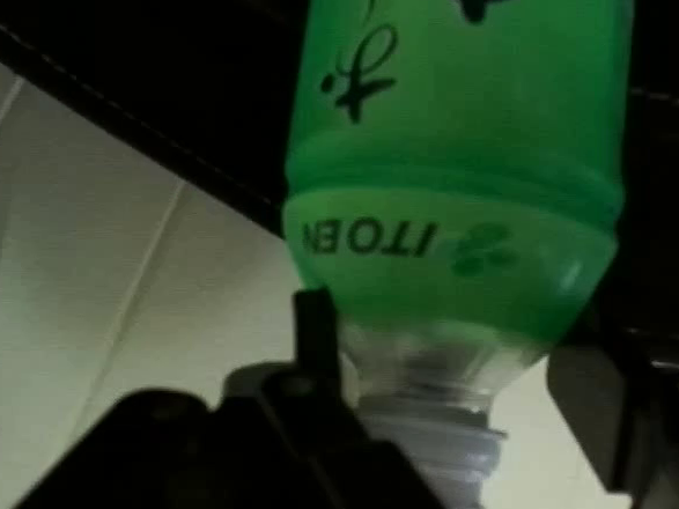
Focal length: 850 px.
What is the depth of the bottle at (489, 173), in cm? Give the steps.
Actual size ≈ 5.9 cm
Edges: (287, 161), (620, 182)
Size in pixels = √((620 − 287)² + (182 − 161)²) = 334 px
Depth = focal length × actual size ÷ size in pixels = 850 × 5.9 ÷ 334 = 15.0 cm
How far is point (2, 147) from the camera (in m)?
0.344
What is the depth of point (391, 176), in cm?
14.3
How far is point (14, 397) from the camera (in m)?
0.334
